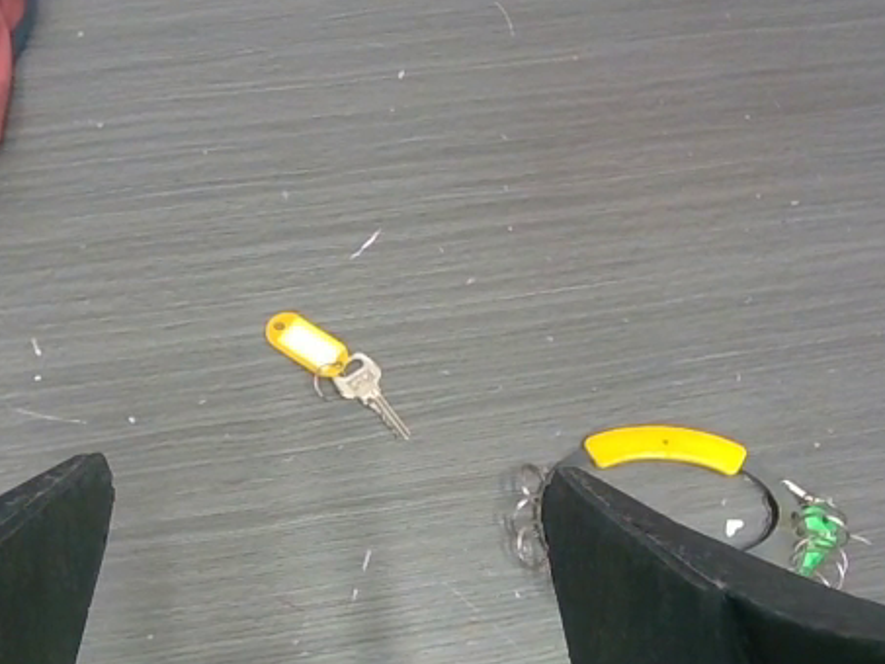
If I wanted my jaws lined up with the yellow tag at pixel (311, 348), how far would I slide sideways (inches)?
0.4 to the left
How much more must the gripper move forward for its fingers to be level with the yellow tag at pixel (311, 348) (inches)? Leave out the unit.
7.4
